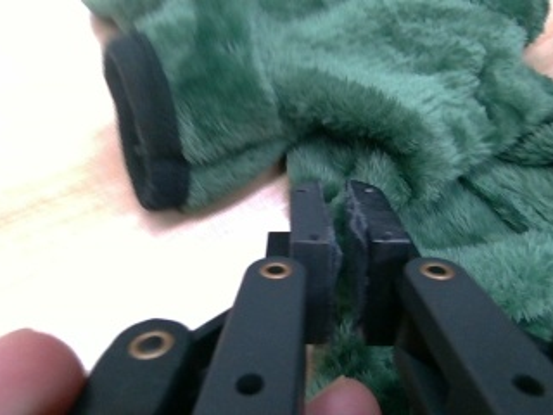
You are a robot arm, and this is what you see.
The spot at pixel column 82, row 137 is at a depth of 0.128 m.
The camera is separated from the green fleece at pixel column 379, row 78 by 0.118 m.
The actual distance between the green fleece at pixel column 379, row 78 and the spot at pixel column 139, row 175 is close to 0.080 m.
